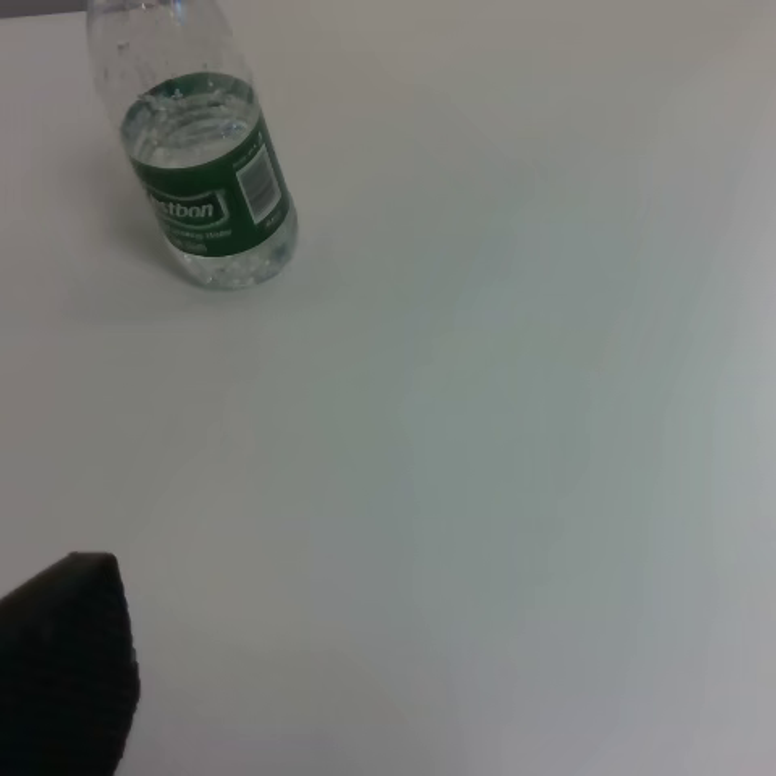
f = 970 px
[INFO] TCP delta to the bottle: left 0.13 m, then up 0.01 m, then forward 0.31 m
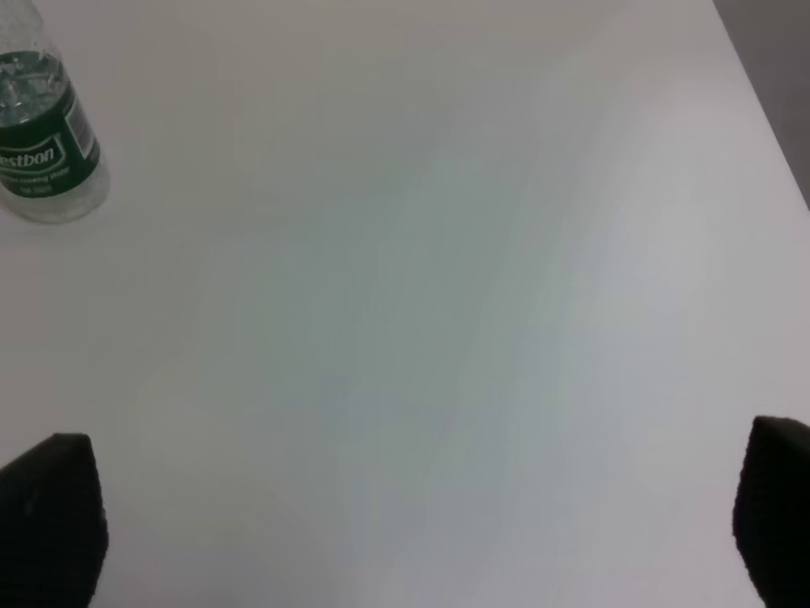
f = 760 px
[INFO] TCP delta to the bottle: left 0.16 m, then up 0.01 m, then forward 0.25 m
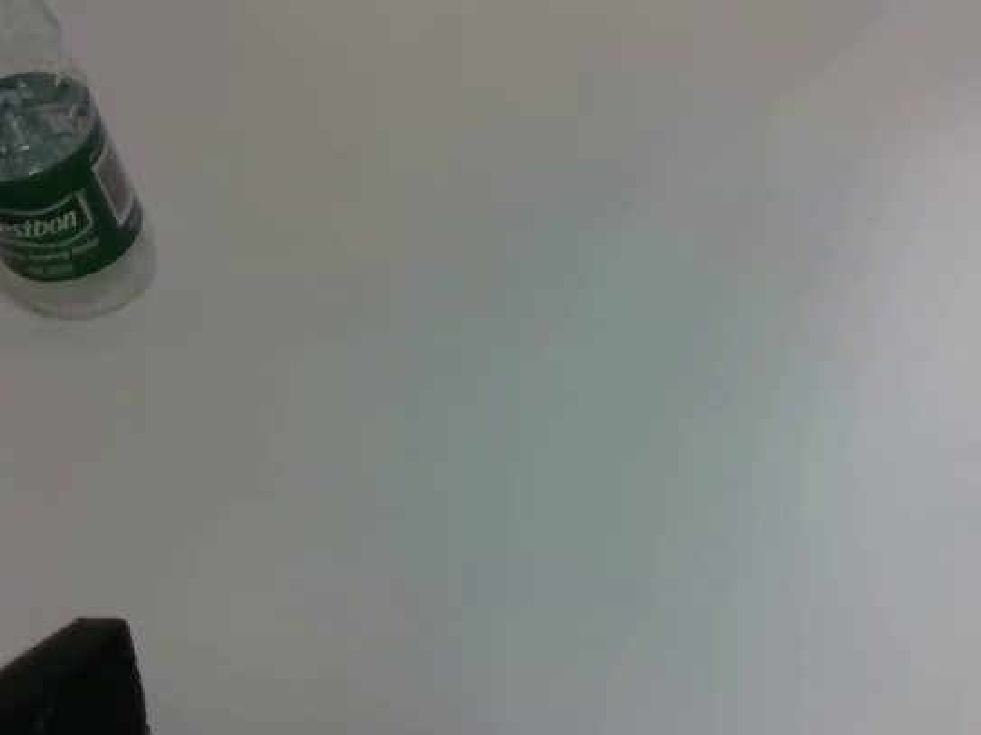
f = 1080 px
[INFO] TCP delta to the bottle at column 55, row 208: left 0.17 m, then up 0.01 m, then forward 0.25 m
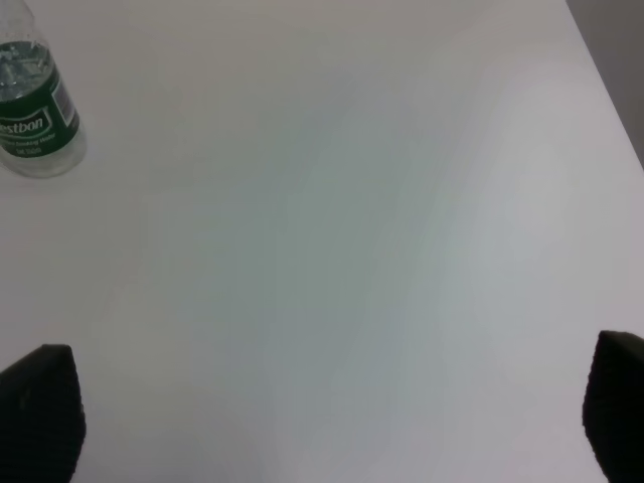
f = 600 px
[INFO] TCP delta to the bottle at column 35, row 121: left 0.17 m, then up 0.01 m, then forward 0.25 m
